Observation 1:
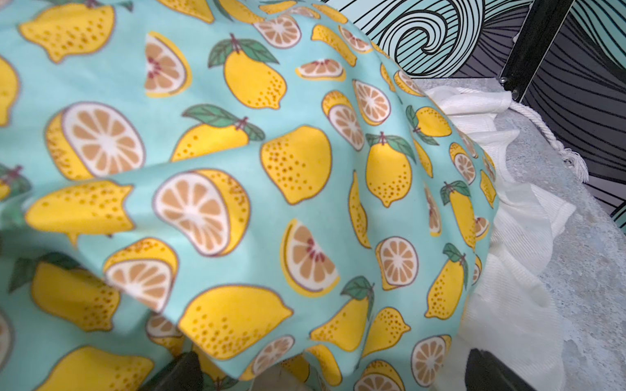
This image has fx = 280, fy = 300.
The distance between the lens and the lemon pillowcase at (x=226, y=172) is 7 cm.
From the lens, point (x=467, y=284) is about 13 cm away.
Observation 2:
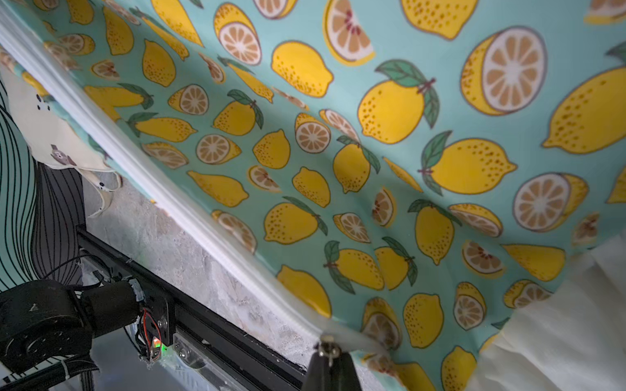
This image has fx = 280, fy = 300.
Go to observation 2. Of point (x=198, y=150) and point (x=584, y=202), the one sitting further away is point (x=198, y=150).
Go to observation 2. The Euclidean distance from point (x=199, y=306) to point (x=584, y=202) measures 36 cm.
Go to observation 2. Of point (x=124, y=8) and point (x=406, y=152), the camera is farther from point (x=124, y=8).
